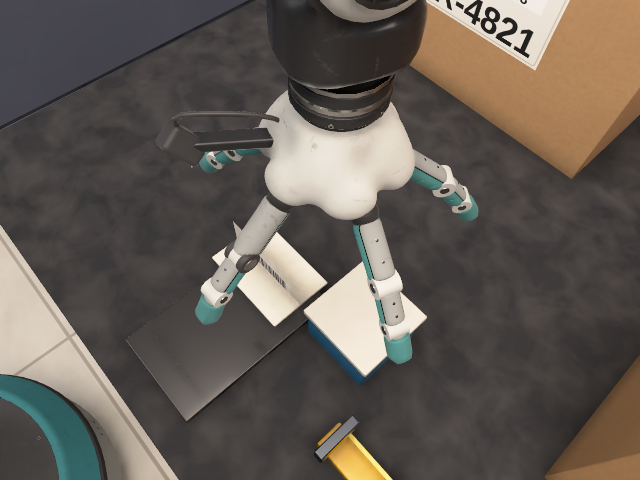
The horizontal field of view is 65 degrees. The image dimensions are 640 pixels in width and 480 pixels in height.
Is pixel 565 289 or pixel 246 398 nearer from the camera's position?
pixel 246 398

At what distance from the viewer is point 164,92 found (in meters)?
0.829

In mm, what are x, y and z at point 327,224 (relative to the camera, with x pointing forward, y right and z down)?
(706, 11, -22)

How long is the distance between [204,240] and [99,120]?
11.42 inches

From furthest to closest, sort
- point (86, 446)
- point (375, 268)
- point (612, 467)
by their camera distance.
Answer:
point (86, 446) → point (612, 467) → point (375, 268)

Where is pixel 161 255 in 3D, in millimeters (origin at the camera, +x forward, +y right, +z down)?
(675, -214, 21)

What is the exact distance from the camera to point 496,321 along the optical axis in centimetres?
63.8

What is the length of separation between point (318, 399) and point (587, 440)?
0.288m

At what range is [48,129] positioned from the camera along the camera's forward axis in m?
0.782

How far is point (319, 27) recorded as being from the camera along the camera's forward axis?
0.698 ft

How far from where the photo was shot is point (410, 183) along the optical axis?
74.6 cm

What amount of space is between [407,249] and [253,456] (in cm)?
32.7

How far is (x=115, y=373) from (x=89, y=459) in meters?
0.555

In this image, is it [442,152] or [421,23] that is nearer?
[421,23]

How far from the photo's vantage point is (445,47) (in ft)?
2.594

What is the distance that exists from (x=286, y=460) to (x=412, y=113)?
0.556 metres

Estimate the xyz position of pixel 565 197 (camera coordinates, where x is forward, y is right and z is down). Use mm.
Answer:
(739, 363, -63)

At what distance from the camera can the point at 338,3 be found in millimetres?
198

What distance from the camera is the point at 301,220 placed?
2.323ft

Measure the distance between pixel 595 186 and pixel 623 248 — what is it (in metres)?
0.107

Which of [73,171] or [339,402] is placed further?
[73,171]

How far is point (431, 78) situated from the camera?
85.3 centimetres

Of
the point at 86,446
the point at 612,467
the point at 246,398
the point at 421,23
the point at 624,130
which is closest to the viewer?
the point at 421,23
